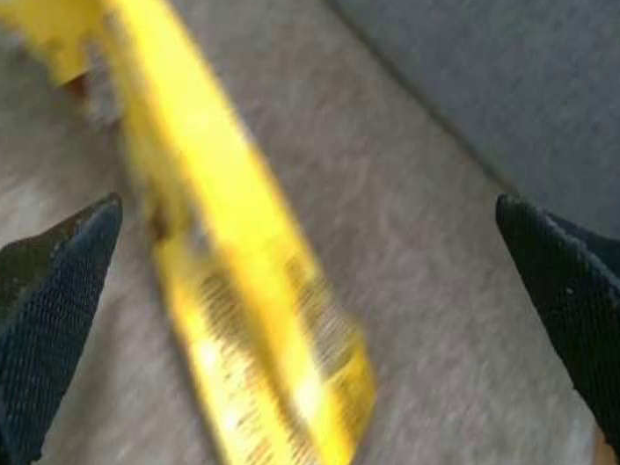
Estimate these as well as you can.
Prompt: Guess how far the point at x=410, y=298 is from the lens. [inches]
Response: Estimated at 8.3 inches.

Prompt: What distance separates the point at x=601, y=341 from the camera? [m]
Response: I'd say 0.089 metres.

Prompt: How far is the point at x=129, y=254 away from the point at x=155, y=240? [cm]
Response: Roughly 1.0 centimetres.

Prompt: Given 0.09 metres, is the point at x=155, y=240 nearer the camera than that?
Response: Nope.

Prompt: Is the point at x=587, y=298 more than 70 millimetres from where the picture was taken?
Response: Yep.

